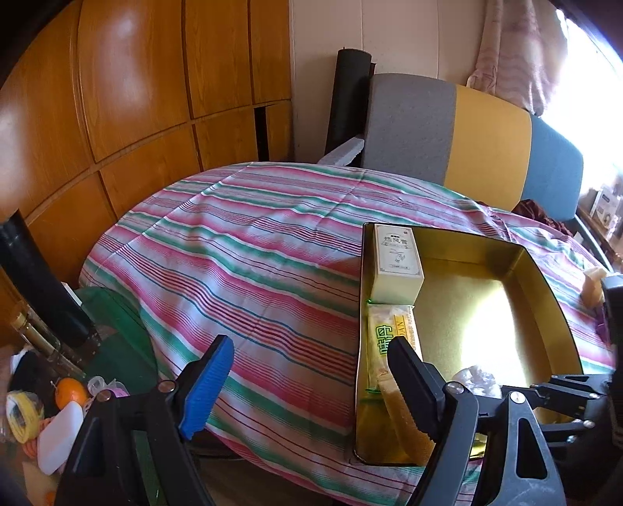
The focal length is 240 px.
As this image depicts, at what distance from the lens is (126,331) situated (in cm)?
24.7

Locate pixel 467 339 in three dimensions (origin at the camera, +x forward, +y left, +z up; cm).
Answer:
(22.4, -18.2, -7.7)

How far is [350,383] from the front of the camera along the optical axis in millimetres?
203

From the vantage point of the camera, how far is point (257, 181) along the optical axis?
1.788ft

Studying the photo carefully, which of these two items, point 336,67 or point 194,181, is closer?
point 194,181

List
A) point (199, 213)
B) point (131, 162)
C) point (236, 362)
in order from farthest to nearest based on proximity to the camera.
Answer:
point (131, 162)
point (199, 213)
point (236, 362)

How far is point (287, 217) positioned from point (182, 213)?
23.6 centimetres

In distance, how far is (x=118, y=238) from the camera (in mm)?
402

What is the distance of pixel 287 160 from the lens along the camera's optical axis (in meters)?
1.305

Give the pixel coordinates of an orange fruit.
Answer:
(70, 391)

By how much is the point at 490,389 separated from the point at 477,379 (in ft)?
0.053

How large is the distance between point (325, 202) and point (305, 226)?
0.092 metres

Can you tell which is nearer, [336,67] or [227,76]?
[227,76]

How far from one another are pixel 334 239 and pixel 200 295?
211 millimetres

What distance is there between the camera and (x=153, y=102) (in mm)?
466

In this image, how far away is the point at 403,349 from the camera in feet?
0.321

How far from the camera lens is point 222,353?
100 mm

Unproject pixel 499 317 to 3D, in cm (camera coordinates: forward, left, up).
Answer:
(24.0, -25.3, -5.9)
